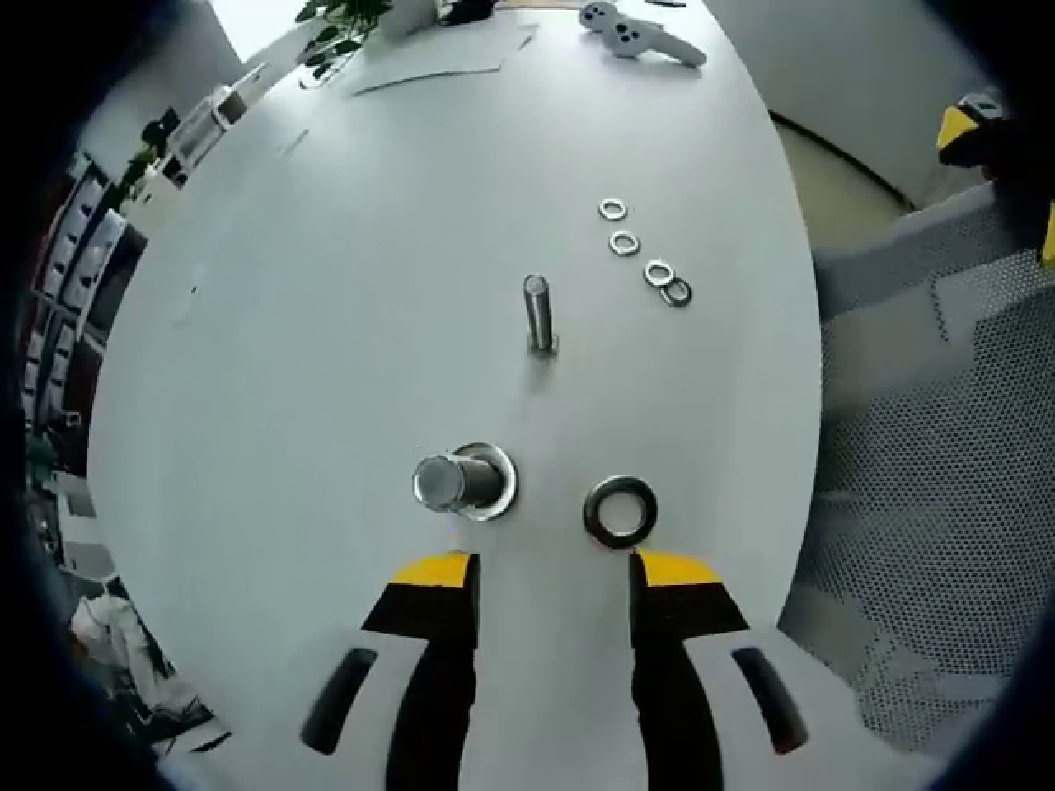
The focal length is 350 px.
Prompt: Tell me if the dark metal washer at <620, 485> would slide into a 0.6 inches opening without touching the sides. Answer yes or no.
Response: No

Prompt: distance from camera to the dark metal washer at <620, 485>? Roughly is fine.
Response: ~6 inches

